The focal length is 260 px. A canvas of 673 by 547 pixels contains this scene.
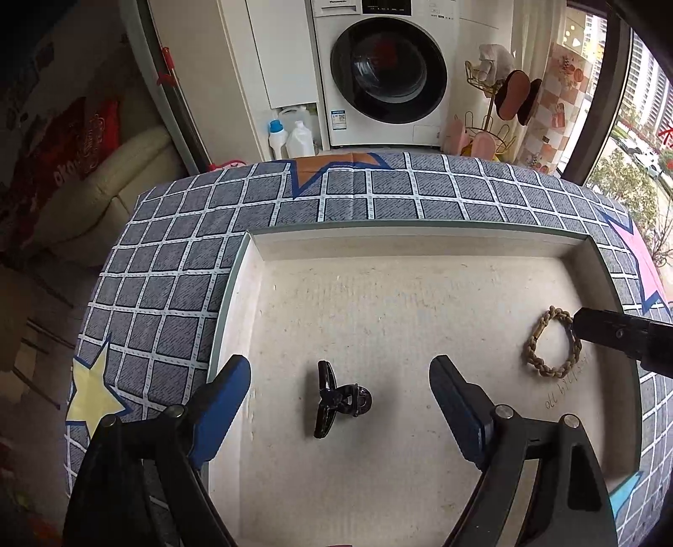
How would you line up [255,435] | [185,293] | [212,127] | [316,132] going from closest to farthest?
[255,435]
[185,293]
[212,127]
[316,132]

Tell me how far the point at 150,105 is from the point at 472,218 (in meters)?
1.222

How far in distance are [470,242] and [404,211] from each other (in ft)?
0.218

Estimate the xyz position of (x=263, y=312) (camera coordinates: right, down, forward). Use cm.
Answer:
(-5.2, 1.7, 17.2)

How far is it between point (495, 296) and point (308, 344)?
0.133 meters

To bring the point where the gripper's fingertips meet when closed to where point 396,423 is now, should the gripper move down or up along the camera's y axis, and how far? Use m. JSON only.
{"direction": "down", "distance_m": 0.041}

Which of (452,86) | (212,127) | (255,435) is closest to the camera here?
(255,435)

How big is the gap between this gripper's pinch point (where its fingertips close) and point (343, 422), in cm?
4.1

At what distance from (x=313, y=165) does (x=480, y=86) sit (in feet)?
3.479

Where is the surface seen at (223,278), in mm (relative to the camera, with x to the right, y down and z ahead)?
(-92, -7, 193)

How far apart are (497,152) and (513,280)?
123.9 centimetres

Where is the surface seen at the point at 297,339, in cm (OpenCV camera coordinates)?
(-2.6, 3.3, 16.1)

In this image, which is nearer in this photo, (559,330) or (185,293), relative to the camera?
(559,330)

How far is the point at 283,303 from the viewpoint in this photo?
0.175 metres

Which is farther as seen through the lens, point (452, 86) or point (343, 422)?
point (452, 86)

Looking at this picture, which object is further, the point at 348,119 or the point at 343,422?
the point at 348,119

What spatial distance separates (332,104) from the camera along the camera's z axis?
97.8cm

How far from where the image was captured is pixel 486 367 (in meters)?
0.137

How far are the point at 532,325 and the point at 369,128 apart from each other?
121.7 centimetres

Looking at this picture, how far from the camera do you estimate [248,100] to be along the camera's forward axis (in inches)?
28.98

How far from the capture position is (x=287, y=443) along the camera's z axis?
0.420 feet

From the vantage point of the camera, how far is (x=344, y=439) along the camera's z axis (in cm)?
12.7

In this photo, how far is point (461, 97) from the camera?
0.874 metres

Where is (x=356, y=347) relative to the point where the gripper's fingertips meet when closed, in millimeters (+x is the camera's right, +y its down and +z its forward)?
(11, 1, 23)

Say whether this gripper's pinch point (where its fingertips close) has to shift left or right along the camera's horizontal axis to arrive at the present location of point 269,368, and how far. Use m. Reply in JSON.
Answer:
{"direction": "left", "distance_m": 0.043}

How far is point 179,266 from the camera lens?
0.206 m

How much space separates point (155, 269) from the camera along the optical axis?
0.678ft
